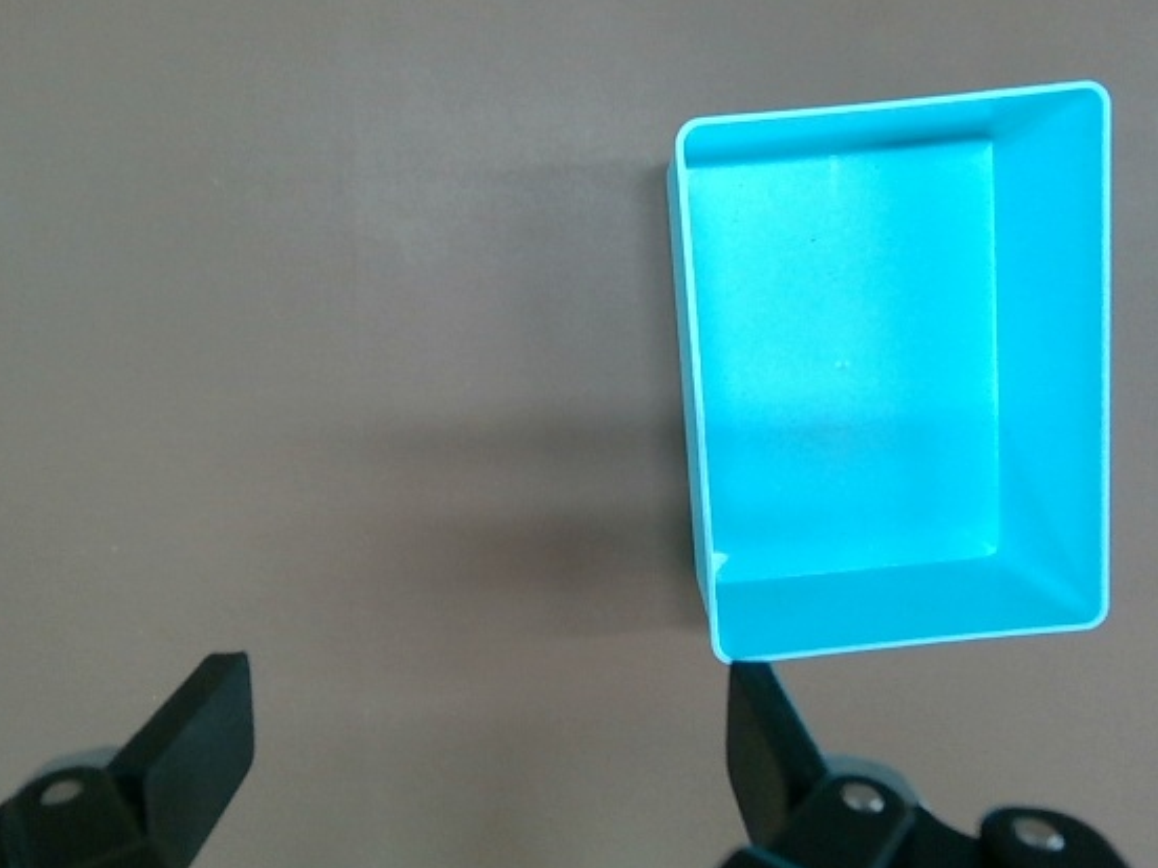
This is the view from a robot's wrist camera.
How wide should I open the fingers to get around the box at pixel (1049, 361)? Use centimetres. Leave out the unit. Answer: 24.1
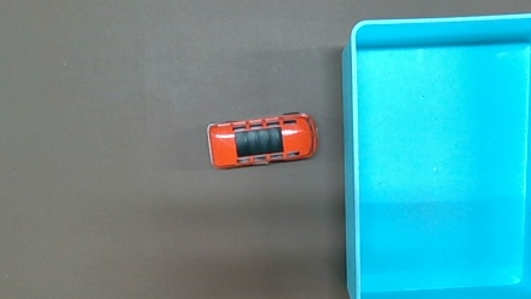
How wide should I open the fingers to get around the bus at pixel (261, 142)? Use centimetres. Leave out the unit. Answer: 5.0
